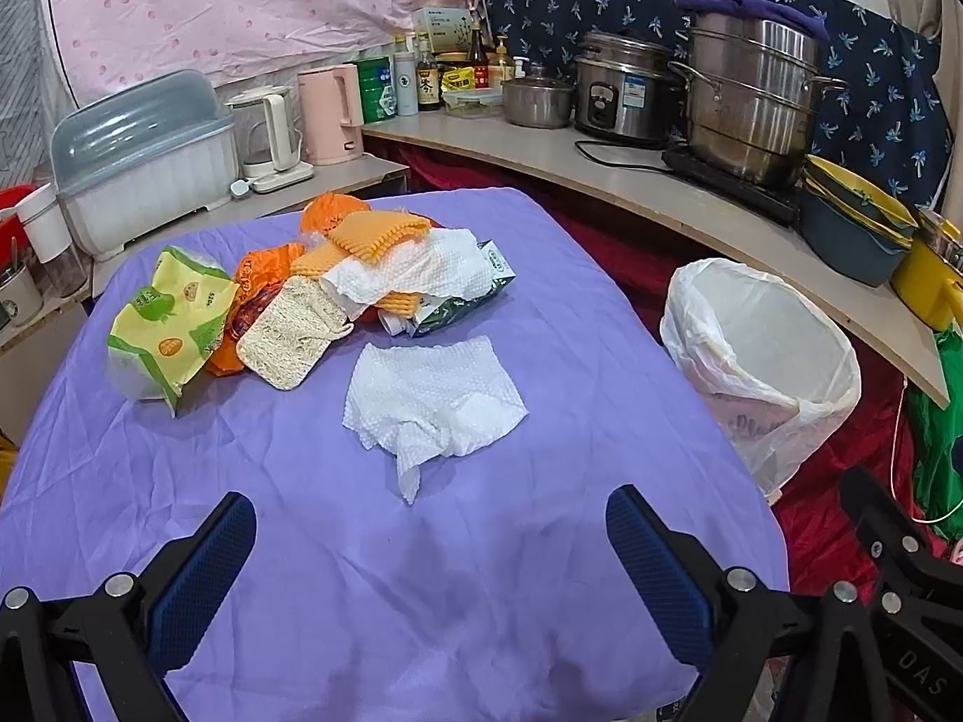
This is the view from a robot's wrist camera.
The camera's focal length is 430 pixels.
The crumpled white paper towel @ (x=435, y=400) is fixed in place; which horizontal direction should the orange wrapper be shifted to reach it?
Right.
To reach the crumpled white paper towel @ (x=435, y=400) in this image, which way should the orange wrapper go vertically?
Down.
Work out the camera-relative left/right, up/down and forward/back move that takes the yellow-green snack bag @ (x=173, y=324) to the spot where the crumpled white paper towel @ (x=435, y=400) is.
214 millimeters to the right / 61 millimeters down / 22 millimeters forward.
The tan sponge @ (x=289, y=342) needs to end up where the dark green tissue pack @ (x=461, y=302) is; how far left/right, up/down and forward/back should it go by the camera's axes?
151 millimeters to the right / 36 millimeters up / 21 millimeters forward.
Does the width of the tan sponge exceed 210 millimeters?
No.
